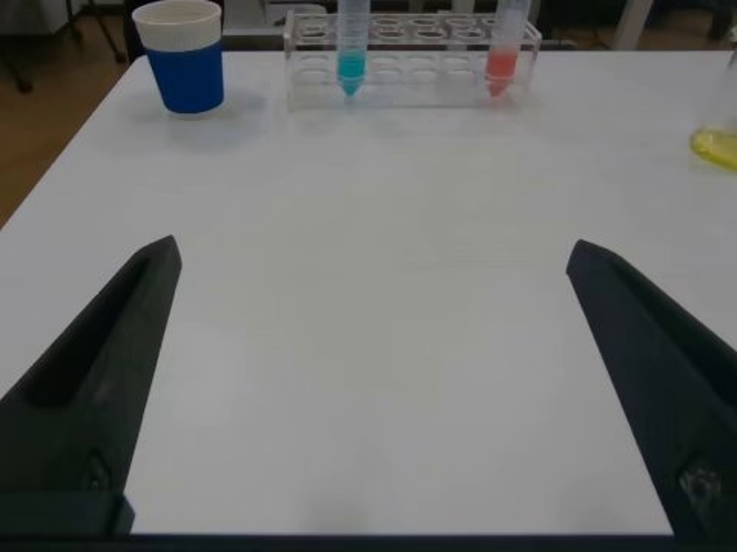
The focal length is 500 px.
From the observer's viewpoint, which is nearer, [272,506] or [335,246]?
[272,506]

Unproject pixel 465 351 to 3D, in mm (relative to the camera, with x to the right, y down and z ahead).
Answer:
(55, 43, 286)

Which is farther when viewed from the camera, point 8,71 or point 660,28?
point 660,28

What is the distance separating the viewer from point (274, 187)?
15.50 inches

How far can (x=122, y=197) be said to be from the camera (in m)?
0.376

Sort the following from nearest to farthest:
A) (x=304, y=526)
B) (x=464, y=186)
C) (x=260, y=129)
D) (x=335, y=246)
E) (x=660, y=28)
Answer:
(x=304, y=526), (x=335, y=246), (x=464, y=186), (x=260, y=129), (x=660, y=28)

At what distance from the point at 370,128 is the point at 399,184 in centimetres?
9.7

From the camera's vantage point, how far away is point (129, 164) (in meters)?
0.410

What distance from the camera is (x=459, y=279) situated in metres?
0.328

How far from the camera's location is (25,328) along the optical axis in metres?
0.279

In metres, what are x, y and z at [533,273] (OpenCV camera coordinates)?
(0.108, -0.002, 0.335)

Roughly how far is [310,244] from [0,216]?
1614 mm

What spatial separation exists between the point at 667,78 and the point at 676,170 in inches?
8.35

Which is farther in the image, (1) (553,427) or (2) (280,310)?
(2) (280,310)

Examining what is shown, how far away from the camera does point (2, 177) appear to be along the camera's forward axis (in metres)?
1.645

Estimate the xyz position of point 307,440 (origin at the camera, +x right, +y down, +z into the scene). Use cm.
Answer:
(-3.0, 8.0, 24.0)

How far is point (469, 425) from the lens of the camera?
252mm

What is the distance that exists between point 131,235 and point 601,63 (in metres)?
0.569

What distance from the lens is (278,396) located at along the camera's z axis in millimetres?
257

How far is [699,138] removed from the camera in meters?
0.449

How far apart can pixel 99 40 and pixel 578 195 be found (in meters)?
3.054

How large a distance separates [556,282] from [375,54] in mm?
323

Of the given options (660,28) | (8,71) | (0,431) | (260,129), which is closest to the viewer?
(0,431)
